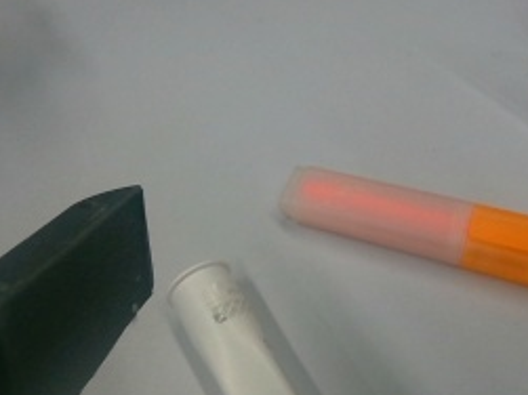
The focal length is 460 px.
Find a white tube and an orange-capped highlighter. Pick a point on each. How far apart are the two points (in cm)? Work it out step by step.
White tube: at (205, 297), depth ≈ 16.4 cm
Orange-capped highlighter: at (503, 242), depth ≈ 17.3 cm
Gap in the image plane ≈ 11.2 cm
Depth gap = 17.3 - 16.4 = 0.9 cm
Distance = sqrt(gap in the image plane^2 + depth gap^2) = sqrt(11.2^2 + 0.9^2) = 11.2 cm
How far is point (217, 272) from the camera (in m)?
0.173
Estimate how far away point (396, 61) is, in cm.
26.7
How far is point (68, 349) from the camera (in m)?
0.066
